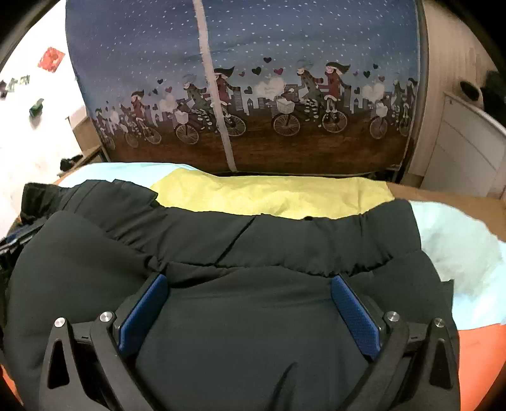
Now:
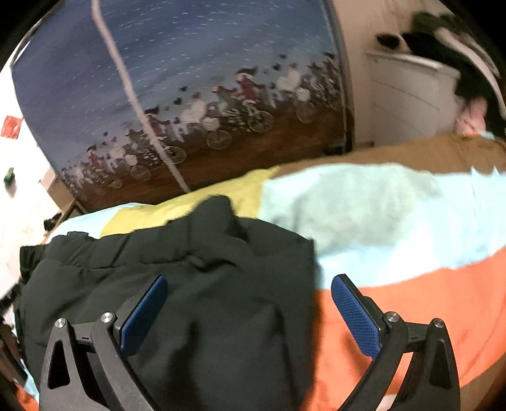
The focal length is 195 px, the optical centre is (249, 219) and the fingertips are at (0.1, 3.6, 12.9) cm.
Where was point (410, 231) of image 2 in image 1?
[489, 289]
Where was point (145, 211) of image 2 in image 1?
[211, 181]
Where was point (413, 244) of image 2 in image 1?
[489, 299]
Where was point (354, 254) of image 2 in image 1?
[457, 300]
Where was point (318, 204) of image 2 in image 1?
[444, 243]
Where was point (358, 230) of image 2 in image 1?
[464, 278]
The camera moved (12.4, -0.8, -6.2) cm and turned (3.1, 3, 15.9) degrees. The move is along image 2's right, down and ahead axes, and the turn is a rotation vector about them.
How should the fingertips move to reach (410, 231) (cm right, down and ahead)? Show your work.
Match in image 1: (489, 289)
Lens distortion: too large to triangulate
Depth: about 14.8 cm
Right of the camera: about 16.5 cm
Down from the camera: about 1.3 cm
Offset = (right, down, depth) - fingertips = (16.5, 1.3, 14.8) - (0.1, 3.6, 12.9) = (16.4, -2.3, 1.9) cm
Is that point where the fingertips would close? no
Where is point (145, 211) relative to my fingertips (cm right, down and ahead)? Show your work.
Match in image 1: (211, 181)
Lens distortion: too large to triangulate
Depth: about 31.2 cm
Right of the camera: about -18.7 cm
Down from the camera: about -1.4 cm
Offset = (right, down, depth) - fingertips = (-18.7, -1.4, 31.2) - (0.1, 3.6, 12.9) = (-18.8, -5.0, 18.3) cm
Is that point where the fingertips would close? no
